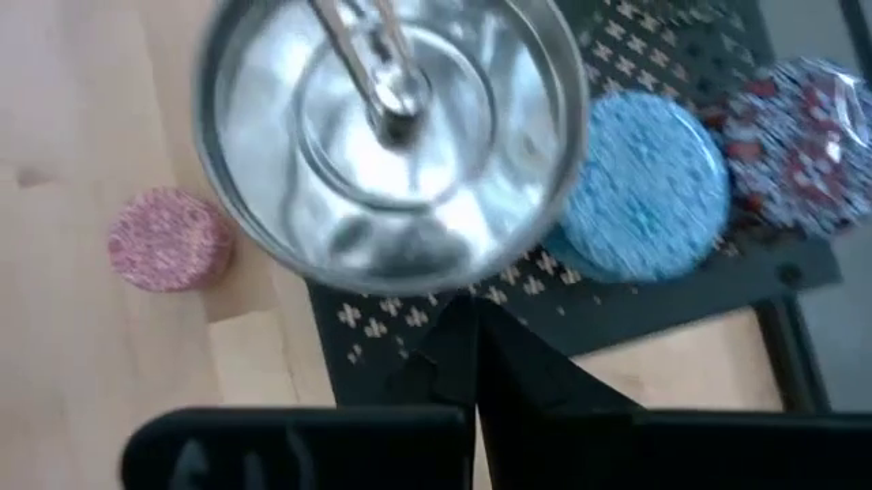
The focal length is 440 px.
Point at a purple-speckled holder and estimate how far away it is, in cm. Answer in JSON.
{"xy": [799, 129], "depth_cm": 14.6}
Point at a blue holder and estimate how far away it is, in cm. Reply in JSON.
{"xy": [642, 187], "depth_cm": 14.2}
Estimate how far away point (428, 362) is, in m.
0.071
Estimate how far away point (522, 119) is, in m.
0.090
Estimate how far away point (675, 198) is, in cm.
14.2
